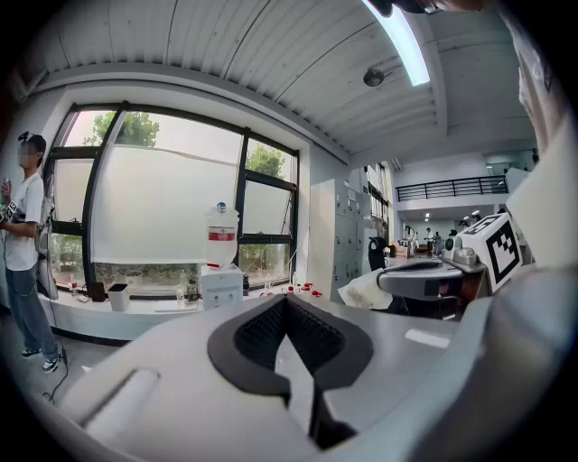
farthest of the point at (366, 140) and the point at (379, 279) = point at (366, 140)
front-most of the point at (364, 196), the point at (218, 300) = point at (218, 300)
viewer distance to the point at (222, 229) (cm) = 91.9
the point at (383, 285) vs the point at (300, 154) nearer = point at (383, 285)
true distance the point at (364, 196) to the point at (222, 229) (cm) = 226.5
